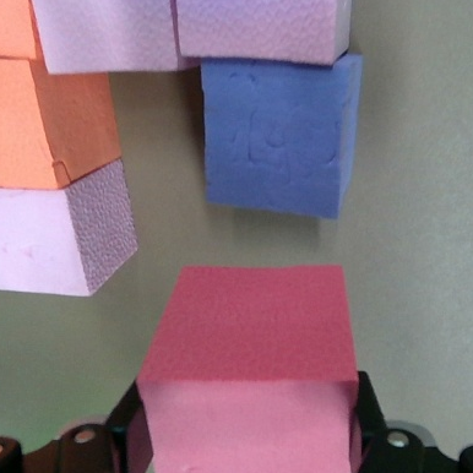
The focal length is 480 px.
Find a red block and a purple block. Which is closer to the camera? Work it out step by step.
Red block: pixel (250, 400), depth ≈ 12.7 cm
Purple block: pixel (281, 135), depth ≈ 18.9 cm
Compare the depths: 12.7 < 18.9
Closer: red block
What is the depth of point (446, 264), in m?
0.26
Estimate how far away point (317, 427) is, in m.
0.13
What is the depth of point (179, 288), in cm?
16.2
